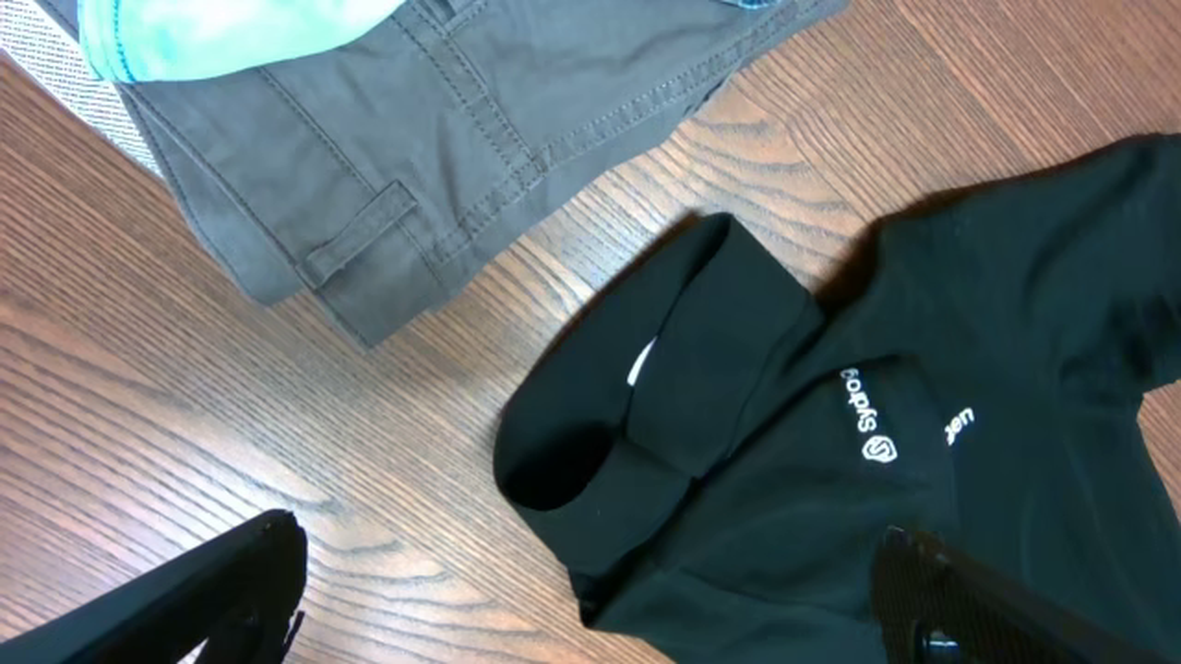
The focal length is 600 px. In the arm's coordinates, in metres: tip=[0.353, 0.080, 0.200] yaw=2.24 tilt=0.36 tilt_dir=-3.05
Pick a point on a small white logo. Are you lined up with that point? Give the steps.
Small white logo: pixel (879, 450)
Where the gripper would land: (508, 337)
Gap right in the picture ≈ 0.188 m
Gap up in the picture ≈ -0.059 m
Picture right, in the arm's axes = (cos(yaw), sin(yaw)) = (cos(2.24), sin(2.24)) = (-0.620, 0.784)
Picture up, in the arm's axes = (-sin(yaw), cos(yaw)) = (-0.784, -0.620)
Move = gap right × picture right + gap up × picture up = 0.188 × (-0.620, 0.784) + (-0.059) × (-0.784, -0.620) = (-0.070, 0.184) m
New position = tip + move = (0.353, 0.080) + (-0.070, 0.184) = (0.283, 0.264) m
Distance to move = √((-0.070)² + 0.184²) = 0.197 m
Lined up (within 0.02 m)? 0.197 ≥ 0.02, so no
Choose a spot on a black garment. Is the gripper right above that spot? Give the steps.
Black garment: pixel (711, 486)
Where the gripper would land: (508, 337)
Gap right in the picture ≈ 0.099 m
Gap up in the picture ≈ -0.075 m
Picture right, in the arm's axes = (cos(yaw), sin(yaw)) = (cos(2.24), sin(2.24)) = (-0.620, 0.784)
Picture up, in the arm's axes = (-sin(yaw), cos(yaw)) = (-0.784, -0.620)
Move = gap right × picture right + gap up × picture up = 0.099 × (-0.620, 0.784) + (-0.075) × (-0.784, -0.620) = (-0.003, 0.124) m
New position = tip + move = (0.353, 0.080) + (-0.003, 0.124) = (0.350, 0.204) m
Distance to move = √((-0.003)² + 0.124²) = 0.124 m
Lined up (within 0.02 m)? 0.124 ≥ 0.02, so no
